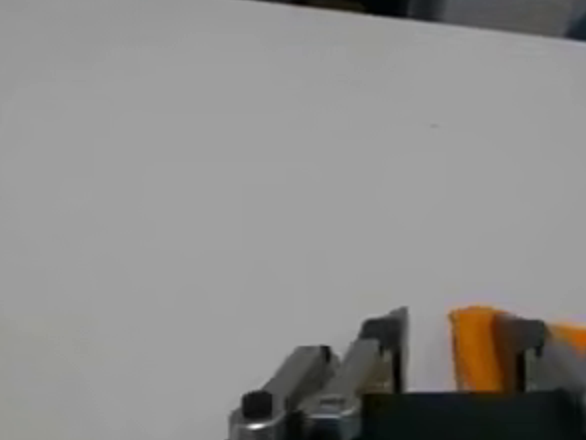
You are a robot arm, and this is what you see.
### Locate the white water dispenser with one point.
not in the image

